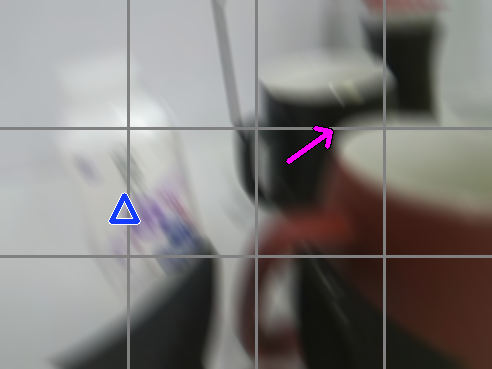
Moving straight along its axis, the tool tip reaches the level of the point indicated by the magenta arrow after 11 centimeters.
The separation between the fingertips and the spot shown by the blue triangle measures 10 centimeters.
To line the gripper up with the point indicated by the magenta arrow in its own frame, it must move 2 centimeters up.
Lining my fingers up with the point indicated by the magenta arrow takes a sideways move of 5 centimeters right.
